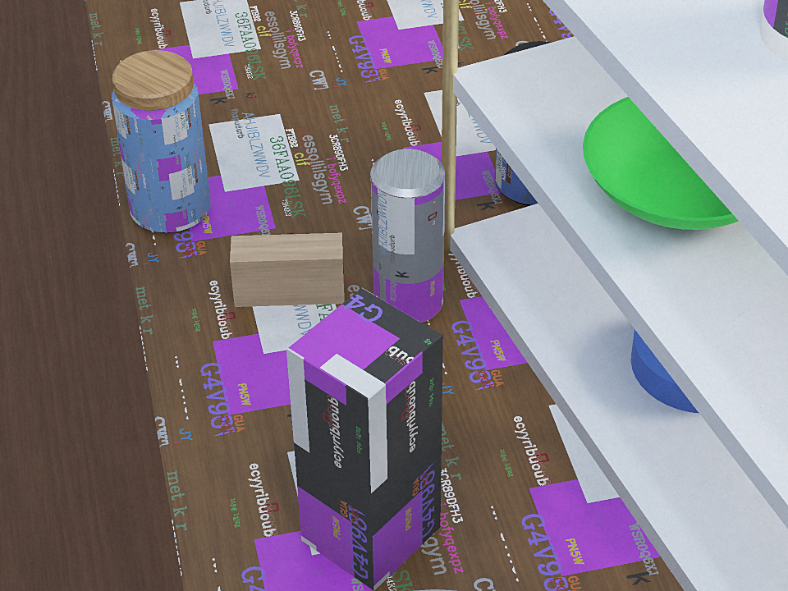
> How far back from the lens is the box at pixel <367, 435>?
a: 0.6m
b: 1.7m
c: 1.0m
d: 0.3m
c
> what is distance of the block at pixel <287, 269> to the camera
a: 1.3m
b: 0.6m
a
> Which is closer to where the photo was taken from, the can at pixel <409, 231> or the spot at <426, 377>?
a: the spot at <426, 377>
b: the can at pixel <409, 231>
a
